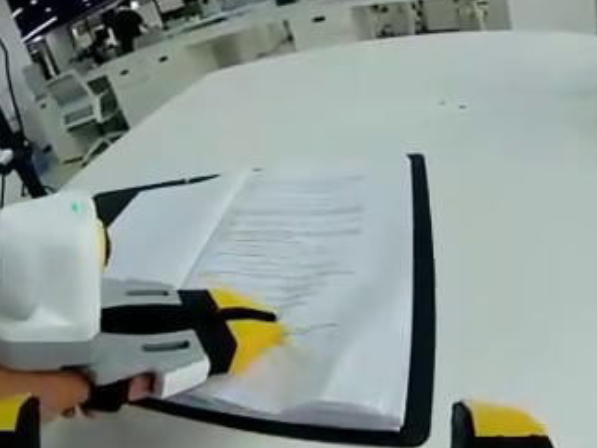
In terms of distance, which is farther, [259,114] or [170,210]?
[259,114]

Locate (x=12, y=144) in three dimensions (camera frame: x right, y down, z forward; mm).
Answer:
(-510, -153, 561)

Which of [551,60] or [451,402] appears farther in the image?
[551,60]

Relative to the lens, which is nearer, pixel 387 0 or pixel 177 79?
pixel 387 0

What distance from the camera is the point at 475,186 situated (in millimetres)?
354

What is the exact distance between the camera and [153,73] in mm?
2513

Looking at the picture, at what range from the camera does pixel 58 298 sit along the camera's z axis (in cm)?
13.9

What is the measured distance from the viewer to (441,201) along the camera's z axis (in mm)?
348

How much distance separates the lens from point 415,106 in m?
0.544

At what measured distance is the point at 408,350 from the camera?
0.221 metres

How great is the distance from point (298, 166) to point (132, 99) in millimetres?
2677

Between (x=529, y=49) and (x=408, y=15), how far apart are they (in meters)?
4.004

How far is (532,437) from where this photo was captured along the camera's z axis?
0.248ft

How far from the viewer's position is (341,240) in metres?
0.323

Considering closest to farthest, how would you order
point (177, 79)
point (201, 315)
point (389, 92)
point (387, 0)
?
point (201, 315)
point (389, 92)
point (387, 0)
point (177, 79)

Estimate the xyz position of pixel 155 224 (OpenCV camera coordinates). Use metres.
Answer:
(-0.165, -0.001, 0.434)

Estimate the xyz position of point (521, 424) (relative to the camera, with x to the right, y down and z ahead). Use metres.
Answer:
(0.062, 0.052, 0.083)

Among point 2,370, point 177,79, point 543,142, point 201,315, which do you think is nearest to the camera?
point 2,370

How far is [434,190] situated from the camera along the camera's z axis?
14.36 inches

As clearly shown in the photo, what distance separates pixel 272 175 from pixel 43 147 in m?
3.933

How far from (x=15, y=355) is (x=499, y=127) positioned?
0.521 meters

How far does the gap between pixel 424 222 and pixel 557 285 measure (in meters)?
0.128

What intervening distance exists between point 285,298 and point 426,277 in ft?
0.345
